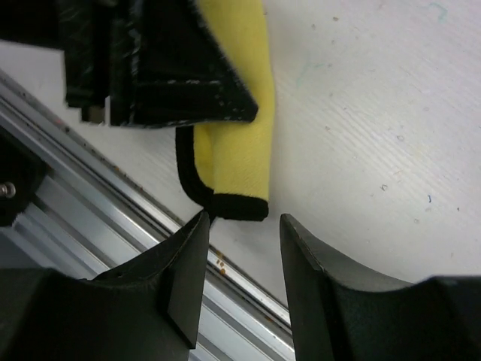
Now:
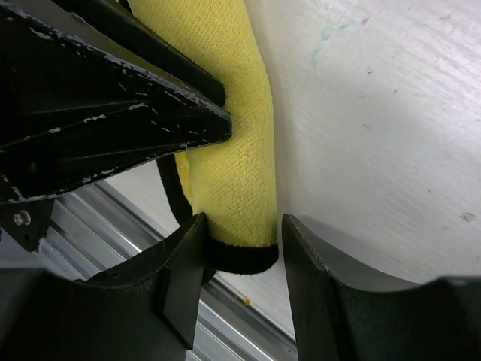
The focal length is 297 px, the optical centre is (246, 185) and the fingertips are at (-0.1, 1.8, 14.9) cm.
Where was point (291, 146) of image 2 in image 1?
[278, 138]
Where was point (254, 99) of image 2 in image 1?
[267, 100]
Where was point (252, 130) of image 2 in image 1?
[264, 119]
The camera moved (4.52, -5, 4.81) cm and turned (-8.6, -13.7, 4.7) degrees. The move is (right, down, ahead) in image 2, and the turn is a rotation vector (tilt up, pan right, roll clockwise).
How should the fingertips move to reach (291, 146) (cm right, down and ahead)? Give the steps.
In image 1: (278, 138)
Lens distortion: small
Without the rotation = (278, 138) rotated by (8.6, 13.7, -4.7) degrees = (350, 81)
Parallax in y = 81 − 146 = -65 px
Pixels from centre = 81 − 185 = -104 px
Depth = (focal length × move down − pixels from centre × move ahead) / parallax = (297 × (-5) − (-104) × 4.81) / (-65) = (-1485 − (-500.24)) / (-65) = -984.76 / (-65) = 15.2 cm
Right of the camera = (x − centre x) × depth / focal length = (291 − 246) × 15.2 / 297 = 2.3 cm
Down from the camera = (y − centre y) × depth / focal length = (146 − 185) × 15.2 / 297 = -2.0 cm
Offset = (right, down, depth) − fingertips = (2.3, -2.0, 15.2) − (-0.1, 1.8, 14.9) = (2.4, -3.8, 0.3) cm
Between the fingers? no
